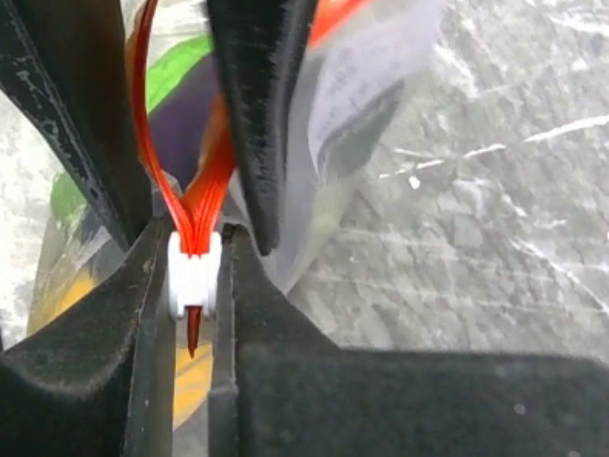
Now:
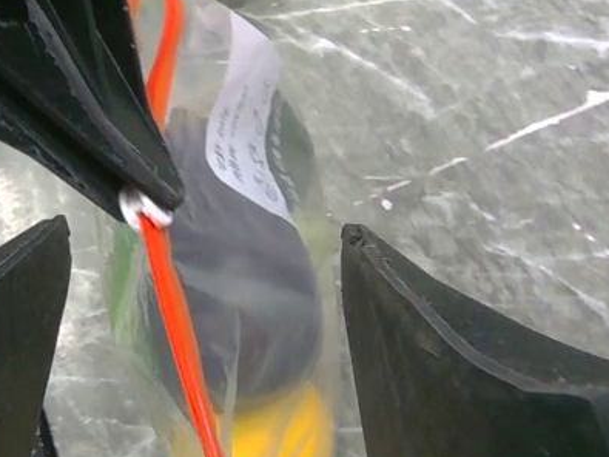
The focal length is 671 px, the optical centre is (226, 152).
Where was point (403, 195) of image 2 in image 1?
[433, 175]
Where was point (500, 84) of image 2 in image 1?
[550, 73]
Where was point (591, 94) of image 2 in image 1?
out of view
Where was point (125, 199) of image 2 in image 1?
moved
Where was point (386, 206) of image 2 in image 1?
[413, 184]
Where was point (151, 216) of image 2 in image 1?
moved
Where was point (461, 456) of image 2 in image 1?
on the gripper
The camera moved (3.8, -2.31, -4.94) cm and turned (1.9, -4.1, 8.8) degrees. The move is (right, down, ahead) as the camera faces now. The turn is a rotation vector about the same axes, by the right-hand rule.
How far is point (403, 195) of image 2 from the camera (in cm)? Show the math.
In image 1: (433, 175)
Lens distortion: small
With the camera's turn undone = (433, 175) rotated by (-1.9, 4.1, -8.8) degrees = (490, 162)
Disparity in x = 490 − 403 = 87 px
Pixels from centre = 490 − 226 = 264 px
Depth = (focal length × move right − pixels from centre × move ahead) / disparity = (671 × 3.8 − 264 × (-4.94)) / 87 = (2549.8 − (-1304.16)) / 87 = 3853.96 / 87 = 44.3 cm
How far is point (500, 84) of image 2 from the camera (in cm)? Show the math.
In image 1: (550, 73)
Lens distortion: small
With the camera's turn undone = (550, 73) rotated by (-1.9, 4.1, -8.8) degrees = (595, 39)
Disparity in x = 595 − 500 = 95 px
Pixels from centre = 595 − 226 = 369 px
Depth = (focal length × move right − pixels from centre × move ahead) / disparity = (671 × 3.8 − 369 × (-4.94)) / 95 = (2549.8 − (-1822.86)) / 95 = 4372.66 / 95 = 46.0 cm
